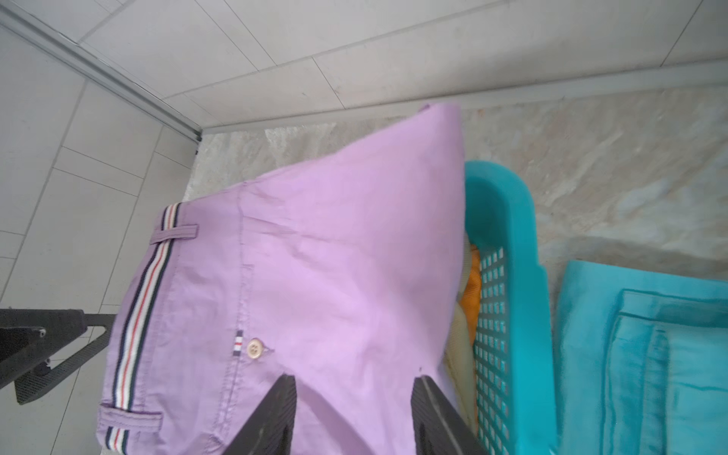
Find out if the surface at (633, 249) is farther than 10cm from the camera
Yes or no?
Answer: yes
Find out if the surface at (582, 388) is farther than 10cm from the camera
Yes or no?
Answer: yes
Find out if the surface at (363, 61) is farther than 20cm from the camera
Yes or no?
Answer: yes
